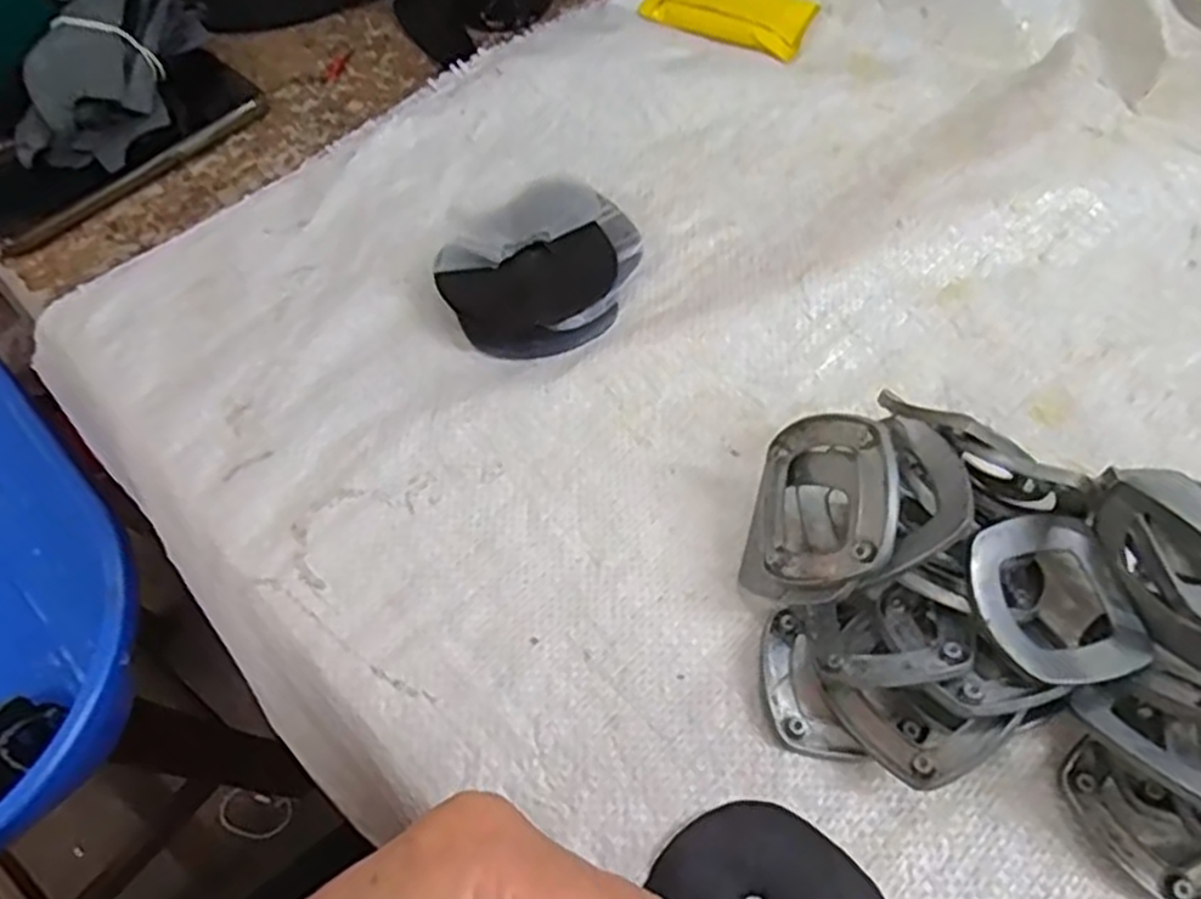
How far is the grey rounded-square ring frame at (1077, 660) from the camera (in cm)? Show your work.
Opposite edges: (1005, 520), (1099, 682)
Physical span: about 6.4 cm
Span in the image = sqrt((1099 - 1005)^2 + (682 - 520)^2) = 187 px
Focal length: about 860 px
Distance = focal length * physical span / span in the image = 860 * 6.4 / 187 = 29.4 cm
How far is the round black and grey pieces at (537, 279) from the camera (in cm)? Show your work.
Opposite edges: (461, 328), (629, 219)
Physical span: about 9.6 cm
Span in the image = sqrt((629 - 461)^2 + (328 - 219)^2) = 200 px
Distance = focal length * physical span / span in the image = 860 * 9.6 / 200 = 41.3 cm
